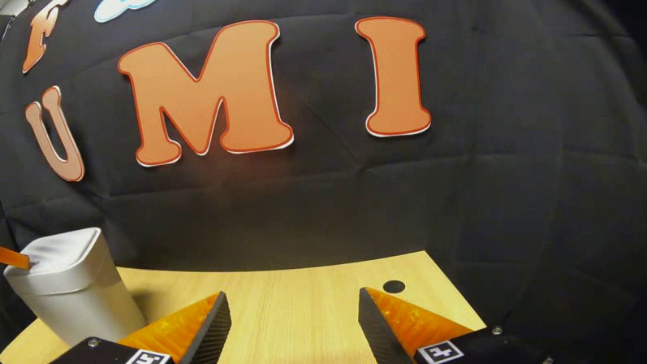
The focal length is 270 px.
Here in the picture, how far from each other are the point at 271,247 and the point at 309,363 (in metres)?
0.330

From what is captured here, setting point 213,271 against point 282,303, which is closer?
point 282,303

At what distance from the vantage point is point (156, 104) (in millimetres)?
419

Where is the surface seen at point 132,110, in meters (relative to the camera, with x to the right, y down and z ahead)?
(-0.392, -0.176, 0.416)

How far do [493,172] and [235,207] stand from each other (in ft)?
2.226

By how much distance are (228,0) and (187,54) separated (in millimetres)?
160

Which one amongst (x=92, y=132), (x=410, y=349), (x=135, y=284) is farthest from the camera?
(x=135, y=284)

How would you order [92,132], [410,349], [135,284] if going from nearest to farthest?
1. [410,349]
2. [92,132]
3. [135,284]

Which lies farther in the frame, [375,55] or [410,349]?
[375,55]

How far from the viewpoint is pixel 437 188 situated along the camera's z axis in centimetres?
59.8

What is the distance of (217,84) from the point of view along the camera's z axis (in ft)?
1.419

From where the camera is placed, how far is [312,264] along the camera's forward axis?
2.024 feet

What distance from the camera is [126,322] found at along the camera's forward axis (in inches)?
11.55

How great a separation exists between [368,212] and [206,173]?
0.371 metres

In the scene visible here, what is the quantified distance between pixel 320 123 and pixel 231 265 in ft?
1.433

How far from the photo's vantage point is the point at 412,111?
52.4 cm

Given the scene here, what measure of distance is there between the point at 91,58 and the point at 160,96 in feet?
0.825

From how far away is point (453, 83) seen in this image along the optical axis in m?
0.517

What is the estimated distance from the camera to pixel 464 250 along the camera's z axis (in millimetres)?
691

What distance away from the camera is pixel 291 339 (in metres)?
0.367

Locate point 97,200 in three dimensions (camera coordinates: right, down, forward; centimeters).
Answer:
(-56.5, 5.4, 46.8)

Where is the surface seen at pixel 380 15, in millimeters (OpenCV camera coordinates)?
(140, -403, 442)
